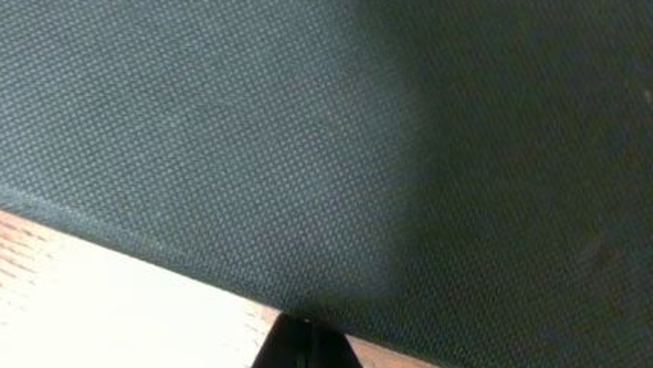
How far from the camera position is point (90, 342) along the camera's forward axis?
0.153 m

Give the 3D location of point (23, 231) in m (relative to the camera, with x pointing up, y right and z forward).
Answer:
(-0.015, -0.097, 0.153)

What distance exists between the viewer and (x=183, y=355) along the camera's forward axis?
0.155m

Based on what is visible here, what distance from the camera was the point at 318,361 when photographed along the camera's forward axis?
75 mm

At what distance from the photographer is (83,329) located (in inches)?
6.02

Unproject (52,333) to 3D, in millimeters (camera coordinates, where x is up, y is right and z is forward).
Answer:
(-47, -86, 152)

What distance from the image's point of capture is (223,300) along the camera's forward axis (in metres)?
0.157

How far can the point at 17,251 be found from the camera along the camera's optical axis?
0.152 metres

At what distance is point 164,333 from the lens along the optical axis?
0.155 m

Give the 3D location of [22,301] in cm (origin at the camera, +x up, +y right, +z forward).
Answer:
(-3.7, -9.6, 15.2)

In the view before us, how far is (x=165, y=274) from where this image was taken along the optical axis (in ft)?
0.511

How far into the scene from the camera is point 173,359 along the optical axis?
15.5cm
